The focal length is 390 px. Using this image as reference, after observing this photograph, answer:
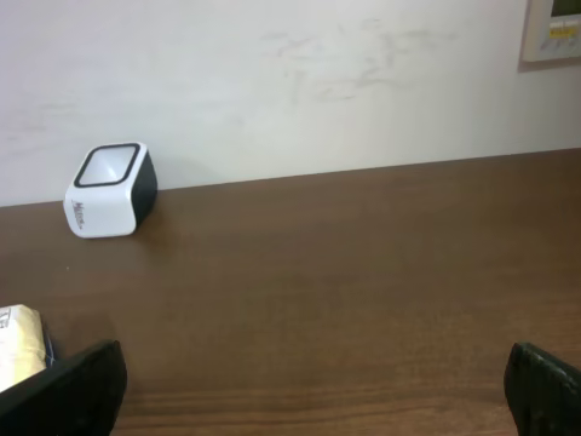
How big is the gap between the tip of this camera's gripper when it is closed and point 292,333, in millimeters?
251

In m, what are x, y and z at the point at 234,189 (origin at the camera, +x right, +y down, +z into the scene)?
(-0.086, -0.044, 0.620)

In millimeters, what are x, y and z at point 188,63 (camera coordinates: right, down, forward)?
(-142, -216, 556)

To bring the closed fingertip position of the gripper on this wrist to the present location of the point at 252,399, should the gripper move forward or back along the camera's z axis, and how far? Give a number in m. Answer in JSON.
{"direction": "forward", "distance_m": 0.192}

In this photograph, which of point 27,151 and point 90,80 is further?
point 27,151

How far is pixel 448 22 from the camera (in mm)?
522

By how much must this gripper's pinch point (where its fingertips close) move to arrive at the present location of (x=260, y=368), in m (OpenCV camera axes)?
(-0.028, 0.084, 0.215)

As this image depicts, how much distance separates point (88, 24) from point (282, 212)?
14.15 inches

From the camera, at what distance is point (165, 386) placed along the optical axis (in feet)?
1.005

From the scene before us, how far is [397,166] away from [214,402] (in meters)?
0.458

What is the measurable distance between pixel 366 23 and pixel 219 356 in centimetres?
45.7

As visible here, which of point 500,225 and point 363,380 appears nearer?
point 363,380

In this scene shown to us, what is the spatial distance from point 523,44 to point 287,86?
34.1 centimetres

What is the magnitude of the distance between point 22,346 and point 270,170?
40.9 centimetres

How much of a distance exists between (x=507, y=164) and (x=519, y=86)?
0.379 feet

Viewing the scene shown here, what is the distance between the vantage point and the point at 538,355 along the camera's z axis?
80 millimetres

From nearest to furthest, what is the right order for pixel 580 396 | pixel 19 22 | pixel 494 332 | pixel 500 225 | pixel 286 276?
pixel 580 396, pixel 494 332, pixel 286 276, pixel 500 225, pixel 19 22

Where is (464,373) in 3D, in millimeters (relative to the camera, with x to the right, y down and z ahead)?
(128, 114, 280)

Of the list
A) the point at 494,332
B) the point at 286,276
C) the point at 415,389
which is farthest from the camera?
the point at 286,276

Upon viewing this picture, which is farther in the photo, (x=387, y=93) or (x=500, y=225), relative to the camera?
(x=387, y=93)

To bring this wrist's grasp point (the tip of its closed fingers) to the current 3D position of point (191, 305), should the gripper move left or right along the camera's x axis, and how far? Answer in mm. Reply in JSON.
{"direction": "left", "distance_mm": 100}

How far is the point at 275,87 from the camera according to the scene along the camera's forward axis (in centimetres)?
57.1

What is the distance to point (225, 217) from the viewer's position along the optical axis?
541 millimetres

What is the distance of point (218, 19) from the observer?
528 millimetres

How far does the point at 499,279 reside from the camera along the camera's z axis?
36.3 cm

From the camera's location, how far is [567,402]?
0.227 ft

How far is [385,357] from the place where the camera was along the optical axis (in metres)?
0.302
